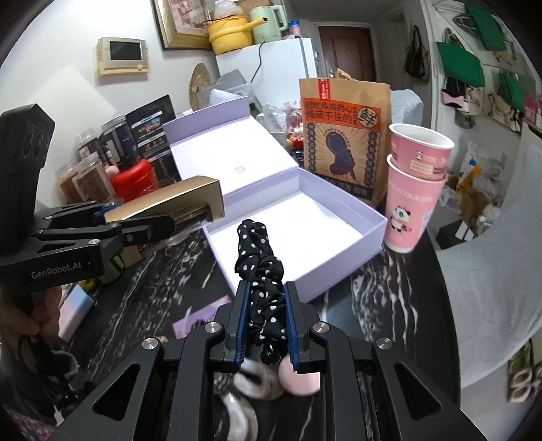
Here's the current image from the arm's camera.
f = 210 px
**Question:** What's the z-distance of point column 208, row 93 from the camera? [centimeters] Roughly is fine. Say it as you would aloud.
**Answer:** Sixty centimetres.

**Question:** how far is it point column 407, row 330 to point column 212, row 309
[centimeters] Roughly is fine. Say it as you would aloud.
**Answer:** Twenty-five centimetres.

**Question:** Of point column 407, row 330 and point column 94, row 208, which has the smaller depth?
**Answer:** Point column 94, row 208.

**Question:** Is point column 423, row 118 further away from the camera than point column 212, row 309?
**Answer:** Yep.

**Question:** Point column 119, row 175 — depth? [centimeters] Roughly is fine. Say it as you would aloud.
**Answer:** Thirty-five centimetres.

